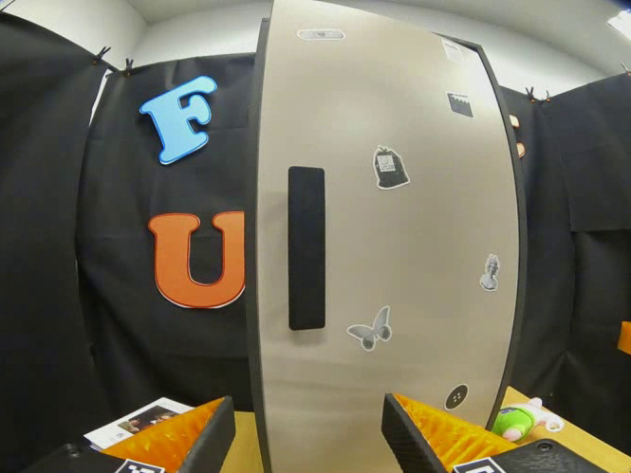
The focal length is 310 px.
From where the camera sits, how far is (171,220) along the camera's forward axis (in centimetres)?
79.1

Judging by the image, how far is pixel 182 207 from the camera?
80.2cm

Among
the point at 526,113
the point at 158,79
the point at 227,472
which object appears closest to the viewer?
the point at 227,472

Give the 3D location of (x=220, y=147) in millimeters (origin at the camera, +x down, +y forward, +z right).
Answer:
(-308, 843, -279)

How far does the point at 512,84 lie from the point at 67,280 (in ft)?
6.182

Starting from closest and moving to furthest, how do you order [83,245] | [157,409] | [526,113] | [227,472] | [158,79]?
[227,472] → [157,409] → [83,245] → [158,79] → [526,113]

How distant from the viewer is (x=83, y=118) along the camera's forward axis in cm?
69.9

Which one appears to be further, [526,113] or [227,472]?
[526,113]

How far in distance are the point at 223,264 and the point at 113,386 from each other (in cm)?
60.4

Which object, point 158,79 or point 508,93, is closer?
point 158,79

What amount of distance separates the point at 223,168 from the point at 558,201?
125.7cm

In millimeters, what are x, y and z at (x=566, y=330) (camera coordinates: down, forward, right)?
(405, 894, 1067)

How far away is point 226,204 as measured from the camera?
81.9 cm

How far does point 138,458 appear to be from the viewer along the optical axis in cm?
6.7

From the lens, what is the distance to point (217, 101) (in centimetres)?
85.9

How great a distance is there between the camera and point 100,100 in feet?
2.528

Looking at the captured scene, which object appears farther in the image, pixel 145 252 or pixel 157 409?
pixel 145 252

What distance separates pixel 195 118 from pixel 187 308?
2.147ft

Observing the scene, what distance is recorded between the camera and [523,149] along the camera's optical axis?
961 millimetres

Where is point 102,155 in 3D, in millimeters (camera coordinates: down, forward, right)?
(-318, 771, -678)

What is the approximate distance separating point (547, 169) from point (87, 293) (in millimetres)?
1739

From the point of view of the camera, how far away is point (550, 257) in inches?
36.30

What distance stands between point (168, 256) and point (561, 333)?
1.487m
